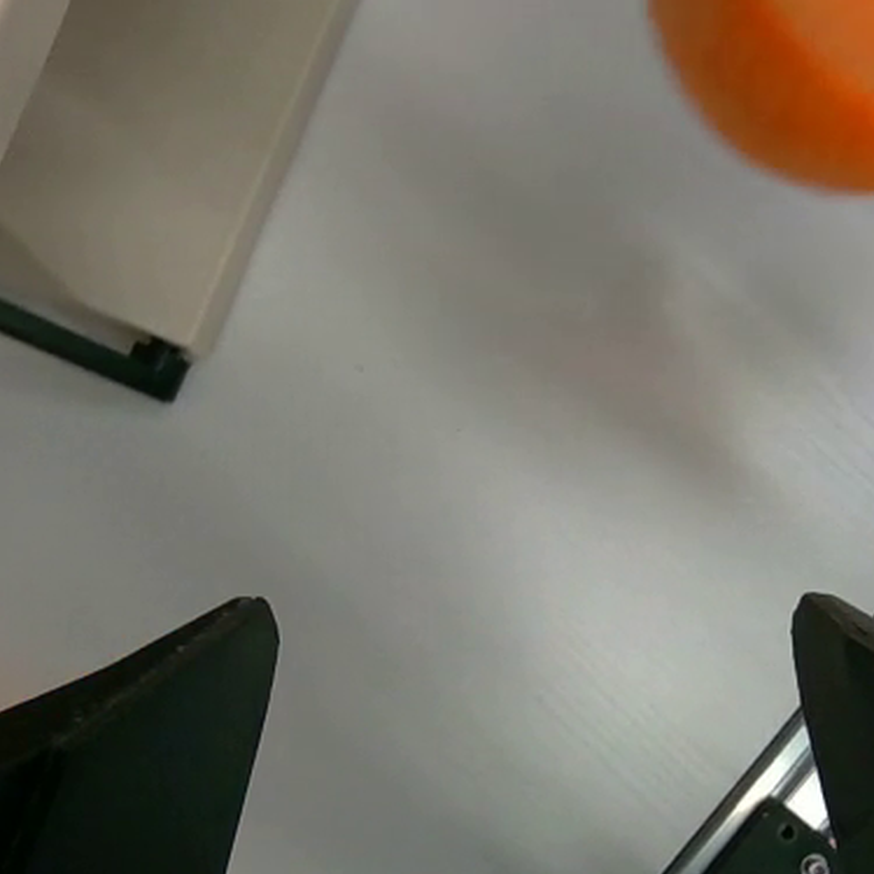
the smooth beige board seen at column 562, row 392 distance from fingertips - 0.311 meters
range to the orange plush shark seen at column 856, row 66 from gripper tips - 0.126 meters
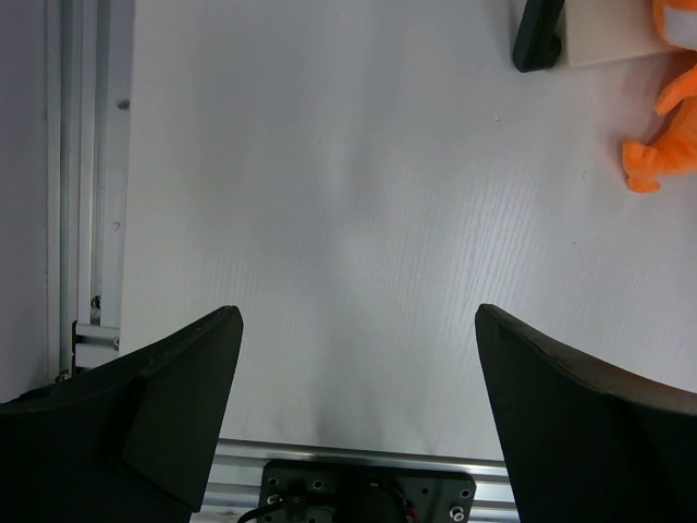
the orange plush shark distance from fingertips - 0.305 meters
range to the smooth beige board seen at column 603, row 29 from gripper tips - 0.288 meters
